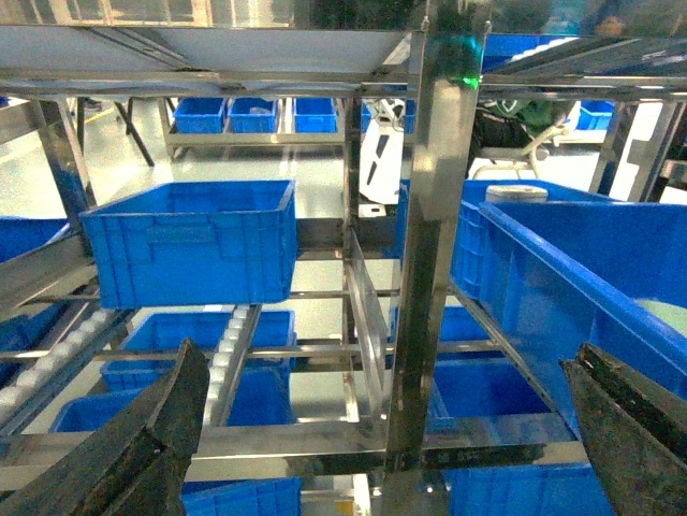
Q1. Which one's nearer, the spot at pixel x=516, y=303 or the spot at pixel x=424, y=402? Reply in plain English.
A1. Closer: the spot at pixel x=424, y=402

Q2. How far into the scene is the spot at pixel x=605, y=62, counting from the camera, in cm? A rough figure will do. Reply in plain English.
A2. Around 44cm.

Q3. For this image, is the camera closer to the spot at pixel x=521, y=310 or not, when compared with the spot at pixel x=246, y=234? Yes or no?
A3. Yes

Q4. How far does the spot at pixel x=215, y=68 lie from the point of view of this shot, in cm? A rough figure will do. Reply in plain English.
A4. The depth is 46cm.

Q5. Now find how far the spot at pixel x=424, y=402 is from the spot at pixel x=605, y=62. Use cm. A rough figure will do. Reply in plain English.
A5. Straight line: 39cm.

Q6. Judge whether the spot at pixel x=271, y=192 lies more than 80cm away from the camera. Yes or no?
A6. Yes

